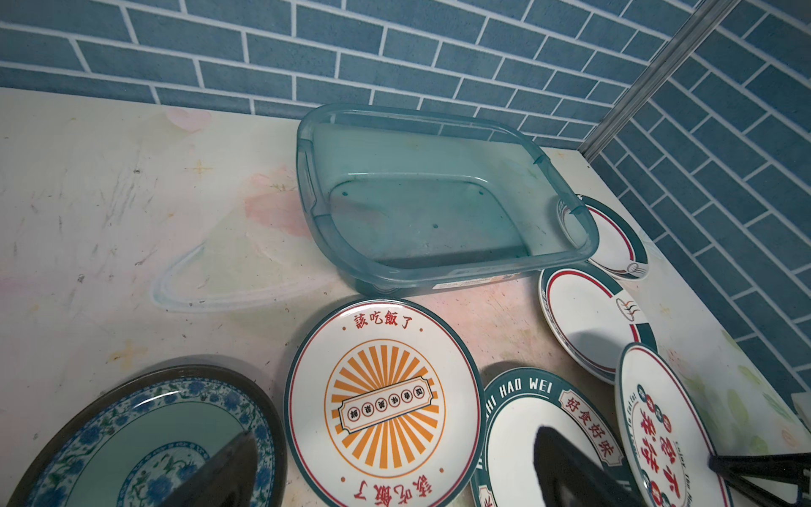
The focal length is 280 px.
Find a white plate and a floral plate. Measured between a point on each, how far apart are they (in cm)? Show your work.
White plate: at (384, 437), depth ≈ 25.2 cm
Floral plate: at (145, 435), depth ≈ 20.9 cm
Difference in the image plane ≈ 17.8 cm
Depth difference = 25.2 - 20.9 = 4.3 cm
Distance = √(difference in the image plane² + depth difference²) = √(17.8² + 4.3²) = 18.3 cm
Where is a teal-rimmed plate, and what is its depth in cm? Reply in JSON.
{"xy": [530, 398], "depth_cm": 30.6}
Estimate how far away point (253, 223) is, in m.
0.33
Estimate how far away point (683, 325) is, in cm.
46.3
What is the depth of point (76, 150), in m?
0.32
